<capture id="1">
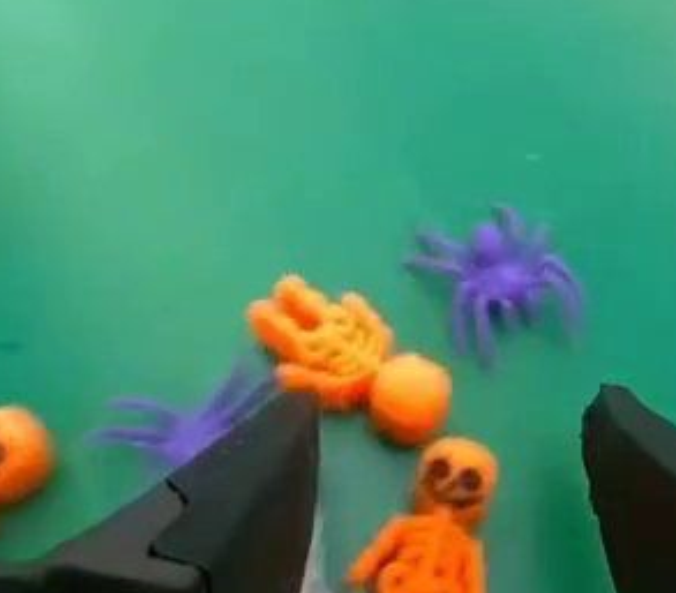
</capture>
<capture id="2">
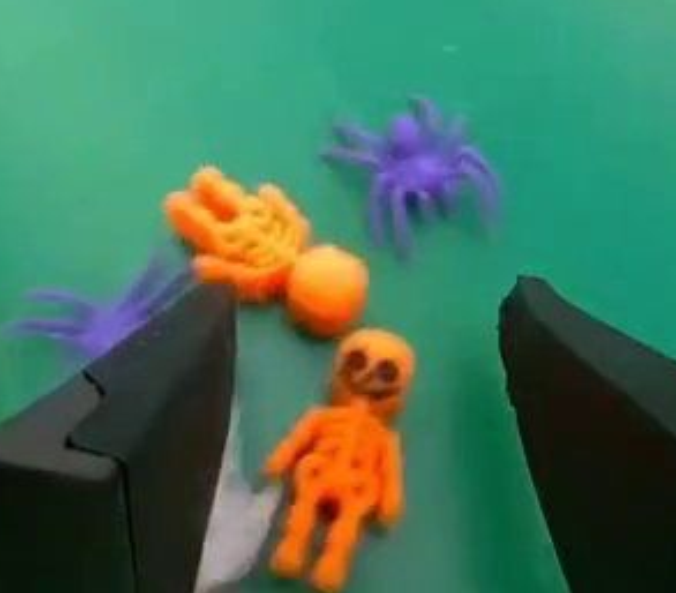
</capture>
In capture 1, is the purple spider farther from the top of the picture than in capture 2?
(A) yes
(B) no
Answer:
A
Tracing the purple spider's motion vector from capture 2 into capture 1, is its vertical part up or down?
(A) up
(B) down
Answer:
B
